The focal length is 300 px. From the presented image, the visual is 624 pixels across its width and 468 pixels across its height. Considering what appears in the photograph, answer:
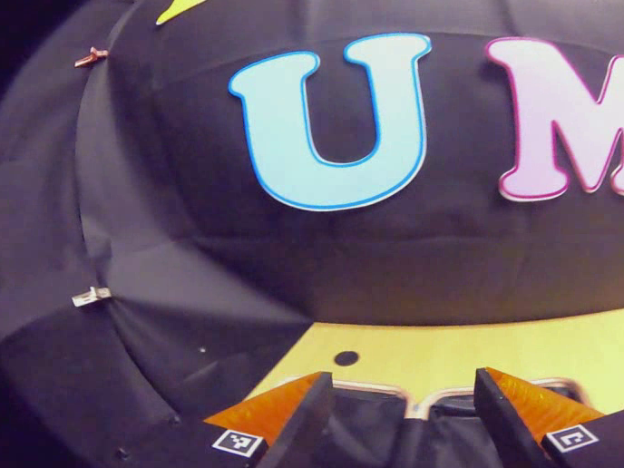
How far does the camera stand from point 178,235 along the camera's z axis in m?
0.637

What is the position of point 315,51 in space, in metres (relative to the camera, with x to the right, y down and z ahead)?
(-0.021, -0.327, 0.381)

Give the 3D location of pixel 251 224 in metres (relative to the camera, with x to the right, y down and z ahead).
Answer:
(-0.117, -0.020, 0.549)

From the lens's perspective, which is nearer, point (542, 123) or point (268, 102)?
point (542, 123)

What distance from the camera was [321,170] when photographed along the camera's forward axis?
444 mm

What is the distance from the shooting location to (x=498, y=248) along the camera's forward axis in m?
0.399

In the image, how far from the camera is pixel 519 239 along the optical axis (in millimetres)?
377

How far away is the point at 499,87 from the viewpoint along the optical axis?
1.000 ft

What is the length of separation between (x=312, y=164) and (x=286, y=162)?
0.047 metres

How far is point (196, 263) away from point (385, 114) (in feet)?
1.753

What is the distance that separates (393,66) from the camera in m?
0.349

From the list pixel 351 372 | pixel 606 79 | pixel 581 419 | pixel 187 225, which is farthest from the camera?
pixel 187 225

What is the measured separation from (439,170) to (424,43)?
0.755 ft

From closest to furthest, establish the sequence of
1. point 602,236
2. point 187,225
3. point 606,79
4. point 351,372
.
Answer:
1. point 606,79
2. point 602,236
3. point 351,372
4. point 187,225

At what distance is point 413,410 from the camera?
0.307m

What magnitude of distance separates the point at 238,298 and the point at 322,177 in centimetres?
40.2

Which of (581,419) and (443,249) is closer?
(581,419)

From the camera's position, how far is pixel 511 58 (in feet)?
0.908

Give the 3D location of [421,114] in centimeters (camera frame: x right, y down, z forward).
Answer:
(14.5, -19.8, 36.3)

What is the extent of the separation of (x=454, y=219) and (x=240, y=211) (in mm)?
382

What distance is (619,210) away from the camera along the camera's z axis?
0.274 metres

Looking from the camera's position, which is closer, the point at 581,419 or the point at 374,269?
the point at 581,419

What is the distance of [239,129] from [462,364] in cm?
62.3
